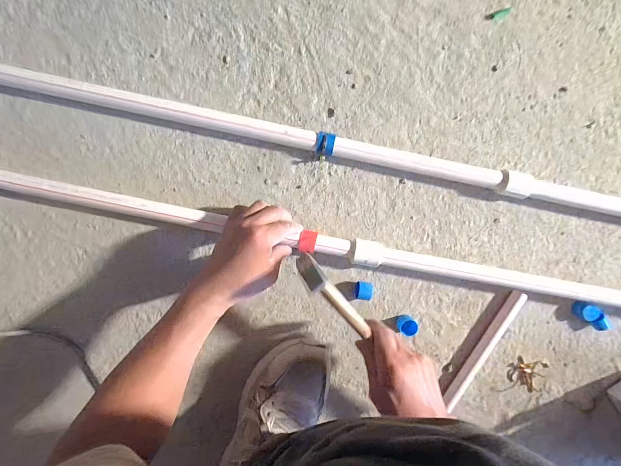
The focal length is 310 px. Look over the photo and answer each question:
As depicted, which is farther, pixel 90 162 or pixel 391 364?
pixel 90 162

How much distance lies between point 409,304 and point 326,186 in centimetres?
22.6

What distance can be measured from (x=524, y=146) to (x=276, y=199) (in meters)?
0.381

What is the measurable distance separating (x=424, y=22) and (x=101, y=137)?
47.8 cm

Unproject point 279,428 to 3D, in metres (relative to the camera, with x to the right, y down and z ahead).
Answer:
(-0.042, 0.262, 0.418)

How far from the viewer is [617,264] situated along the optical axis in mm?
508

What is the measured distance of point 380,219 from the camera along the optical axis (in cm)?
47.1

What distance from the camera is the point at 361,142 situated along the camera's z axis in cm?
45.3

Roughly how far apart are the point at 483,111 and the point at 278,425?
531mm

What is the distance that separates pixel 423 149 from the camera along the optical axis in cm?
46.0

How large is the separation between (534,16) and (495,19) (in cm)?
5.5

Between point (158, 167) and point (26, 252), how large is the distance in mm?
223

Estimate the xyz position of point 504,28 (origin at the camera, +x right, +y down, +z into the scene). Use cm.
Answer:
(27.5, -28.9, 44.2)

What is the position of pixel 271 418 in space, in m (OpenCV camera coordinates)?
(-0.053, 0.251, 0.422)

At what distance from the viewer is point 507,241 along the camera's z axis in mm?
487

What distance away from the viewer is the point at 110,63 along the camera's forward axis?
422 mm

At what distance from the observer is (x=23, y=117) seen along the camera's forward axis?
42.2cm

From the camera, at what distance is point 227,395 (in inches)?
20.81

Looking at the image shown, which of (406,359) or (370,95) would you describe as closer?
(406,359)

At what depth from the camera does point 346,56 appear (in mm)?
438

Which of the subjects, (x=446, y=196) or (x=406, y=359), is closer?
(x=406, y=359)
